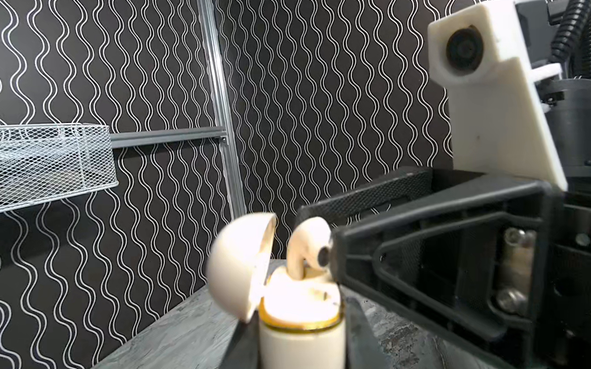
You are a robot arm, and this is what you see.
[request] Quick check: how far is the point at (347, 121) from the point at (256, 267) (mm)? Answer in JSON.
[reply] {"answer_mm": 751}
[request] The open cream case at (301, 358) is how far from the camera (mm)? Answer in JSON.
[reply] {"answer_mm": 70}
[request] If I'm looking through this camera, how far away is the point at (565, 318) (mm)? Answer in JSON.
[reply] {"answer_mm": 110}
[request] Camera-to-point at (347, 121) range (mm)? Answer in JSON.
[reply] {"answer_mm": 789}
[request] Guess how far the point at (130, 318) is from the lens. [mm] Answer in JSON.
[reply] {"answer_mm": 710}
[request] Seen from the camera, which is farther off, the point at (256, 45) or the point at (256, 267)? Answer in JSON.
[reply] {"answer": "point at (256, 45)"}
